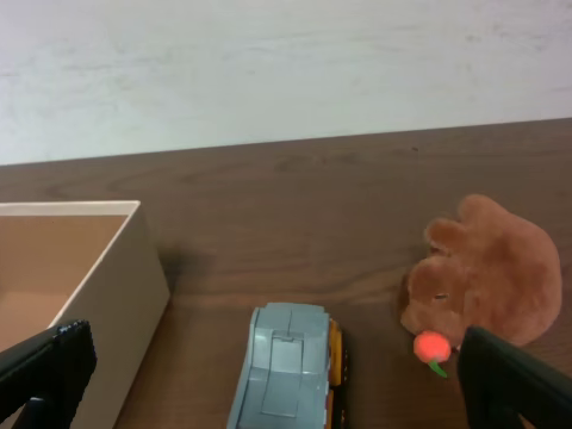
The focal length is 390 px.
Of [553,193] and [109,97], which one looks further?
[109,97]

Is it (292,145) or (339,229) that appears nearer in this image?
(339,229)

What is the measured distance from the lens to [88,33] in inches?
19.98

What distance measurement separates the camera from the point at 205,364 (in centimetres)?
28.5

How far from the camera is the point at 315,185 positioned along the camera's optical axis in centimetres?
49.4

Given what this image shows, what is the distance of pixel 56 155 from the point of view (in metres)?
0.608

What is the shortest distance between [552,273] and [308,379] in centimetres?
17.8

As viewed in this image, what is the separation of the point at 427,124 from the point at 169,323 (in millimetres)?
494

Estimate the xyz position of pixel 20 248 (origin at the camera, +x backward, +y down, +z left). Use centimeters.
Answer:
(-32.0, 2.9, 22.7)

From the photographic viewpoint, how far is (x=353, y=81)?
1.871ft

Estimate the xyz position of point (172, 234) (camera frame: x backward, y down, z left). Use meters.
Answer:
(-0.425, 0.022, 0.127)

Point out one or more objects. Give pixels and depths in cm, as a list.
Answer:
- truck (287, 375): 20.2 cm

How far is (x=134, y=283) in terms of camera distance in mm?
280

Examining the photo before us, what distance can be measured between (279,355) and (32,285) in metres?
0.270

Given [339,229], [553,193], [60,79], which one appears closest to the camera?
[339,229]

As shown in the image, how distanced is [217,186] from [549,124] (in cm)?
51.8

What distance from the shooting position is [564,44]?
563 millimetres

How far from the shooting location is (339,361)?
9.38 inches
